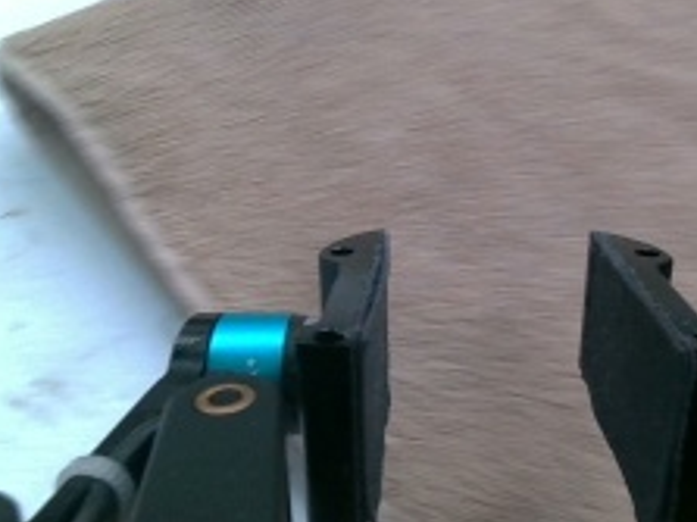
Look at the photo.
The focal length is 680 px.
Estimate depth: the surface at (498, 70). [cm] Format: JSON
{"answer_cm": 21.9}
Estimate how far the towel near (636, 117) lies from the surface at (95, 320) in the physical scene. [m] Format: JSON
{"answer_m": 0.167}
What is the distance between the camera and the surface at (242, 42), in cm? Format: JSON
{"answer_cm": 21.7}
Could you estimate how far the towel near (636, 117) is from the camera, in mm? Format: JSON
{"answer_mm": 206}
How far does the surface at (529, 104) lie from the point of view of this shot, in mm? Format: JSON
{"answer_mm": 209}
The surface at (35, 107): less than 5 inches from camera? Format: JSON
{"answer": false}
